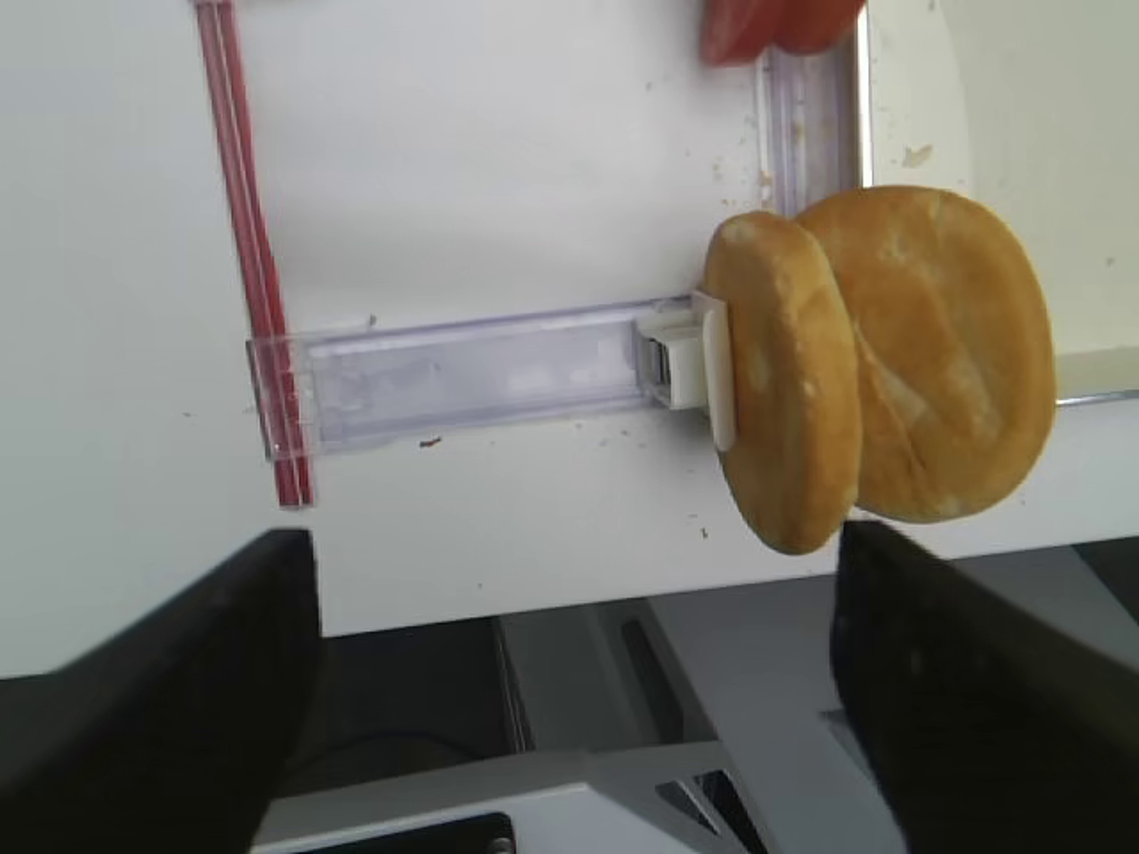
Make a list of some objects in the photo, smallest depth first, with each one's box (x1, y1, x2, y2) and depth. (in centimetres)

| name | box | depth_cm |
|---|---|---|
| brown bread slice | [703, 212, 861, 553] | 20.8 |
| brown bread slice | [797, 187, 1055, 521] | 21.7 |
| white plastic clip | [637, 292, 737, 452] | 24.3 |
| red object | [196, 0, 313, 509] | 26.1 |
| clear plastic channel | [249, 20, 870, 459] | 28.0 |
| beige tray | [863, 0, 1139, 404] | 28.2 |

